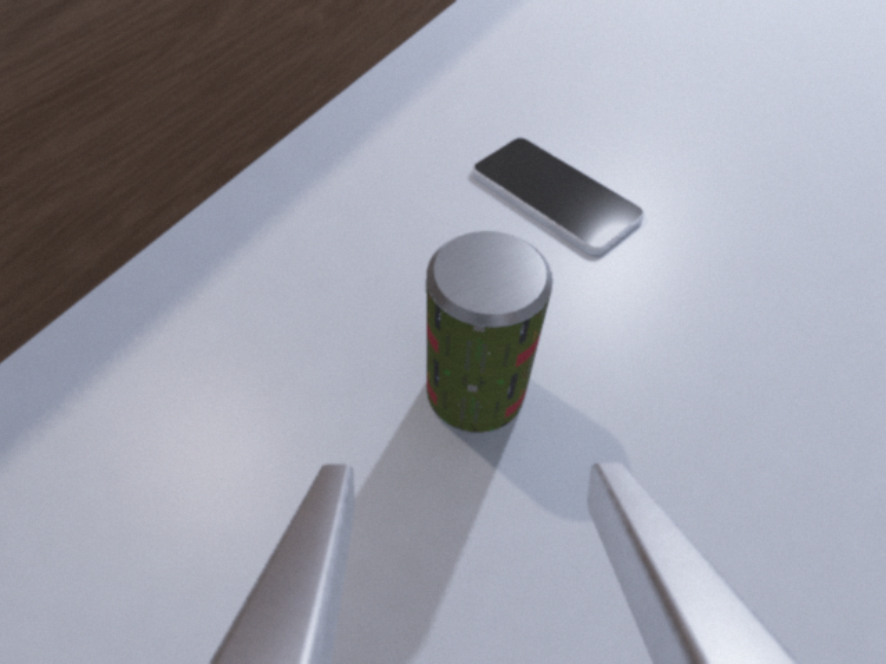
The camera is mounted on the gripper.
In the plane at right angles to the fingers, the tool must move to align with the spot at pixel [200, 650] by 12.4cm left and 20.6cm down.
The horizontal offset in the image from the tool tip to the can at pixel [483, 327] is 2.3cm right.
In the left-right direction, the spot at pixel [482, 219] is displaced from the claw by 4.6cm right.
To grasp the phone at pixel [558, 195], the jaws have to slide right.
